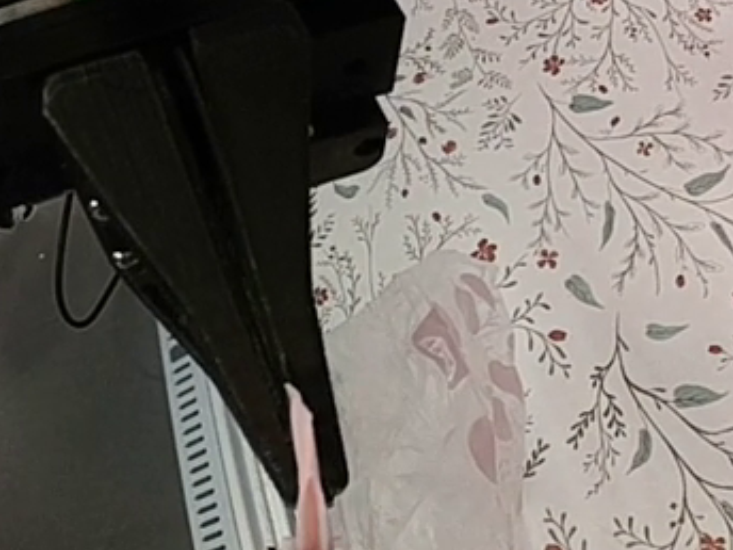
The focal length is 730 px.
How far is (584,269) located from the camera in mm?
458

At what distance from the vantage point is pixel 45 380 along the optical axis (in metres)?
0.65

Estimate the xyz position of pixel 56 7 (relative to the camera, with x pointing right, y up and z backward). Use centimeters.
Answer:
(-5.4, 4.6, -11.3)

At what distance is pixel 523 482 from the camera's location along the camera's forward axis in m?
0.42

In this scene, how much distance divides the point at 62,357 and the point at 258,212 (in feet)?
1.99

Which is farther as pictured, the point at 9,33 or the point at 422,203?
the point at 422,203

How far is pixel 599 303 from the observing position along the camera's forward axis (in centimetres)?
44.4

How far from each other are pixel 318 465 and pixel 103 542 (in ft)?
1.66

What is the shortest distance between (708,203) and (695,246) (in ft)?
0.10

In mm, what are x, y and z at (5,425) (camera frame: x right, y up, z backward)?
(-352, -155, -648)

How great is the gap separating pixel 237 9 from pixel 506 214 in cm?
40.3

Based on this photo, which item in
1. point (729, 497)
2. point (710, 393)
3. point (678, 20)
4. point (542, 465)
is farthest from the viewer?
point (678, 20)

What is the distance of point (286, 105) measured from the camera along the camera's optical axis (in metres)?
0.12

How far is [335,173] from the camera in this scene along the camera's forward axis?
17.6 cm

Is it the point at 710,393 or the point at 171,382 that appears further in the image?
the point at 171,382

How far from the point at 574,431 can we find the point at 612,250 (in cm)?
11.9

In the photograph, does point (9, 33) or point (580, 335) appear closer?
point (9, 33)

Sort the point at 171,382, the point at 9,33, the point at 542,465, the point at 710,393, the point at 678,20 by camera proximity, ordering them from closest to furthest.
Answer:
the point at 9,33 < the point at 710,393 < the point at 542,465 < the point at 678,20 < the point at 171,382

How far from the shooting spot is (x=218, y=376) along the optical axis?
0.374ft

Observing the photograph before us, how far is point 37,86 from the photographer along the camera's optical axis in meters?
0.11

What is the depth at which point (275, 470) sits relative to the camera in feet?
0.36

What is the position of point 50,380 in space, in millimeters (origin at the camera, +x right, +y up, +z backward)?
(-298, -104, -642)

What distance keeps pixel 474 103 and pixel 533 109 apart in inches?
2.03
